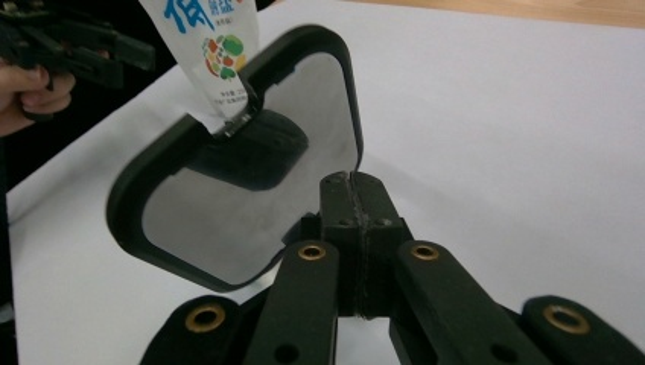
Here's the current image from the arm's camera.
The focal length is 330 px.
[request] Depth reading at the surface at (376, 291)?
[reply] roughly 3.2 in
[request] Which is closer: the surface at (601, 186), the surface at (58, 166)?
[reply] the surface at (601, 186)
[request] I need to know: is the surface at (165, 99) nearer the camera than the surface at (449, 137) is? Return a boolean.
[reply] false
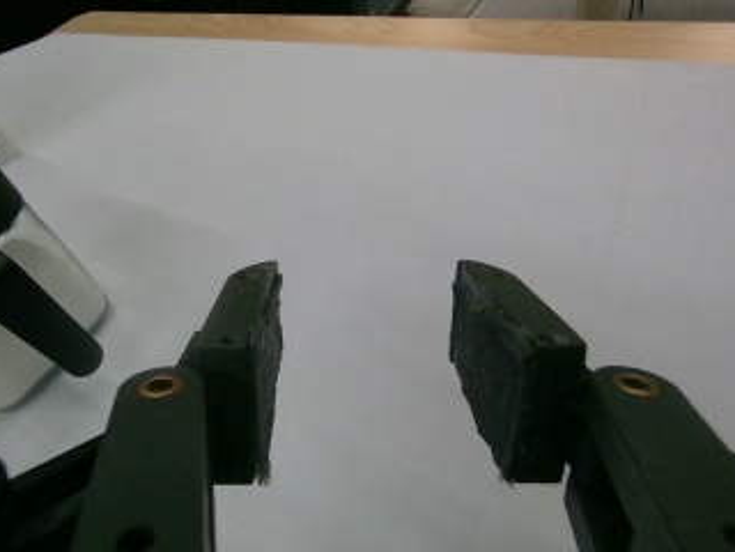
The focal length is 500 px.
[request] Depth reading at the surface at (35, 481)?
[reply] roughly 2.3 in
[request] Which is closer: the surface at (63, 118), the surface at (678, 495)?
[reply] the surface at (678, 495)
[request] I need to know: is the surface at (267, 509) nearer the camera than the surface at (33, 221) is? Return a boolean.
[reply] true
